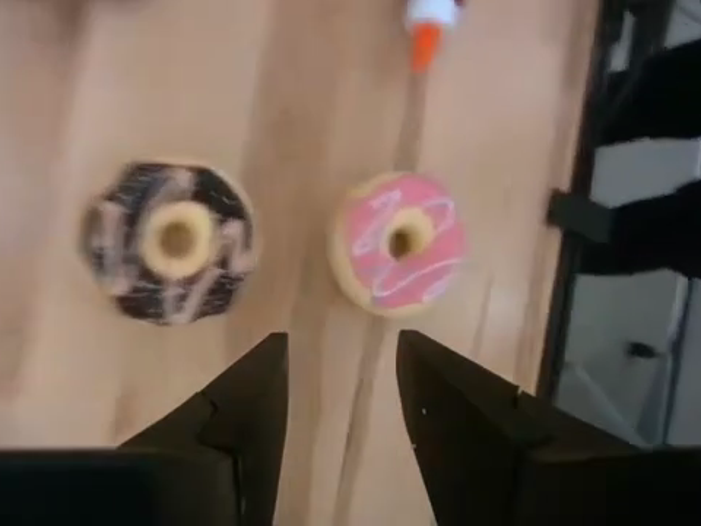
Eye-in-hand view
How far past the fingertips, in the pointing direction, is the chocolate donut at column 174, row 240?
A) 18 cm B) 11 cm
B) 11 cm

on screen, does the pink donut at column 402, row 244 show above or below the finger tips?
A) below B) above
B) above

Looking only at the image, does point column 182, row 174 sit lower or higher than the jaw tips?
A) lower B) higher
B) higher

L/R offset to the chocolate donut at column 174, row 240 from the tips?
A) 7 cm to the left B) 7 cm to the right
A) 7 cm to the left

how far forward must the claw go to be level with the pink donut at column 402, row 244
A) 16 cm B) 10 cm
A) 16 cm

